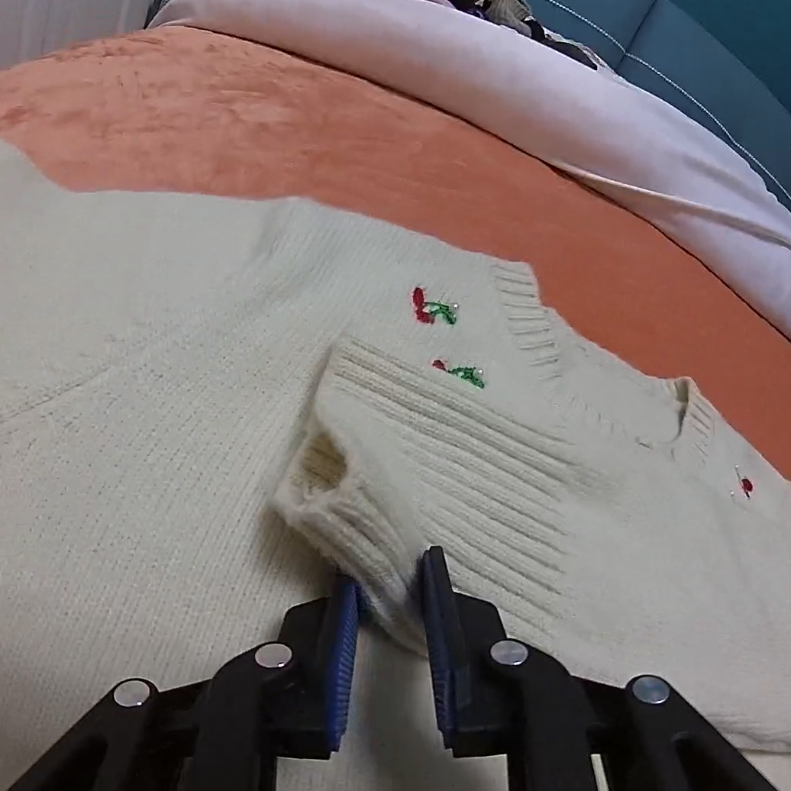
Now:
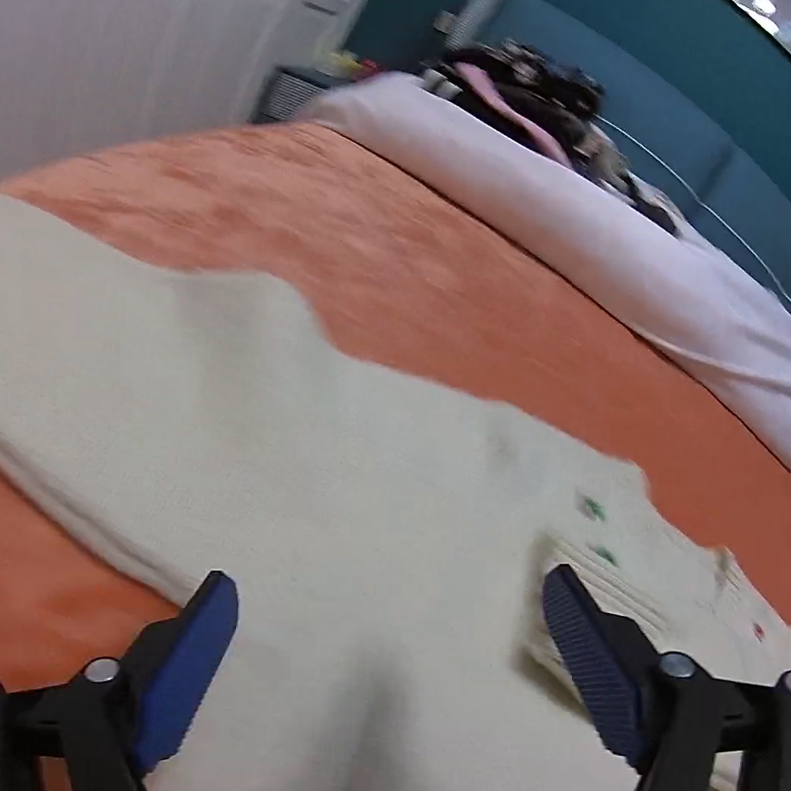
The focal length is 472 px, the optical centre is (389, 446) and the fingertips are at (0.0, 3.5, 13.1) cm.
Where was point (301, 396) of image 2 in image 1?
out of view
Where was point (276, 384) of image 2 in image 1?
out of view
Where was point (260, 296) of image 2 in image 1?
out of view
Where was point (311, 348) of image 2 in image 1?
[12, 189]
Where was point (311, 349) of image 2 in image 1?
[13, 190]
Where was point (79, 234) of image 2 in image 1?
out of view
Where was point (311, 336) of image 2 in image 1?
[18, 179]
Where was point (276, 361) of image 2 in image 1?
out of view
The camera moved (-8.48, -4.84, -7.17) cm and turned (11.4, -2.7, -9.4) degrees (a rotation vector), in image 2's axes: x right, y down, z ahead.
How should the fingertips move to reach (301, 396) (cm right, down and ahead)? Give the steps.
In image 1: out of view, so can't triangulate
Depth by eye ≈ 19.2 cm
Right of the camera = (x − centre x) × depth / focal length = (301 − 389) × 19.2 / 472 = -3.6 cm
Down from the camera = (y − centre y) × depth / focal length = (396 − 446) × 19.2 / 472 = -2.0 cm
From the fingertips = (right, down, depth) − fingertips = (-3.6, -2.0, 19.2) − (0.0, 3.5, 13.1) = (-3.6, -5.5, 6.1) cm
Between the fingers? no
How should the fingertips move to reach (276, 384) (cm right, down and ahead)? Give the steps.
In image 1: out of view, so can't triangulate
Depth by eye ≈ 18.7 cm
Right of the camera = (x − centre x) × depth / focal length = (276 − 389) × 18.7 / 472 = -4.5 cm
Down from the camera = (y − centre y) × depth / focal length = (384 − 446) × 18.7 / 472 = -2.5 cm
From the fingertips = (right, down, depth) − fingertips = (-4.5, -2.5, 18.7) − (0.0, 3.5, 13.1) = (-4.5, -6.0, 5.6) cm
Between the fingers? no
